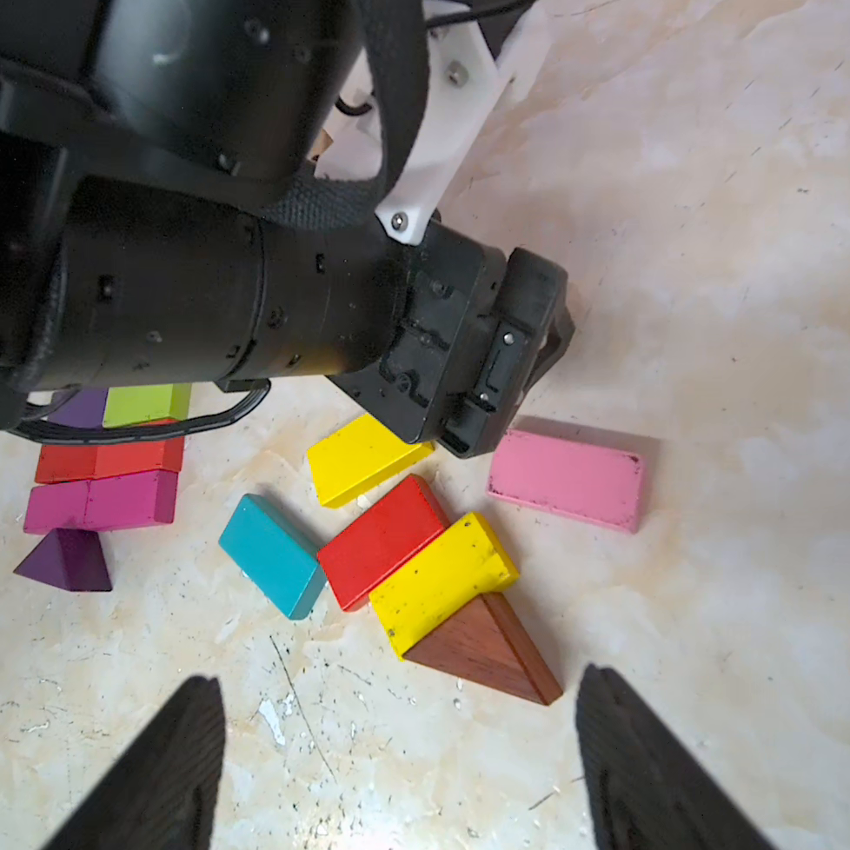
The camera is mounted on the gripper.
Query: Give the lateral move that would center the gripper on the brown triangle located at (478, 646).
A: left by 3.0 centimetres B: right by 3.0 centimetres
Result: B: right by 3.0 centimetres
Query: By how much, and which way, is the pink block located at (559, 475) off to the side of the gripper?
A: right by 6.7 centimetres B: left by 6.7 centimetres
Result: A: right by 6.7 centimetres
Query: How far left or right should I steer the arm to line up with the teal wooden block located at (269, 548)?
A: left by 6.6 centimetres B: right by 6.6 centimetres
Result: A: left by 6.6 centimetres
Query: Give the lateral move that would center the gripper on the purple triangle located at (66, 559).
A: left by 19.6 centimetres B: right by 19.6 centimetres
Result: A: left by 19.6 centimetres
Query: how far forward along the approach axis is the purple triangle located at (66, 559) relative to the finger tips
A: 19.8 centimetres B: 30.2 centimetres C: 46.1 centimetres
Result: A: 19.8 centimetres
Query: How far away along the pointing direction is the brown triangle located at (478, 646) from the gripper fingertips?
A: 2.3 centimetres B: 4.6 centimetres C: 9.5 centimetres
Result: C: 9.5 centimetres
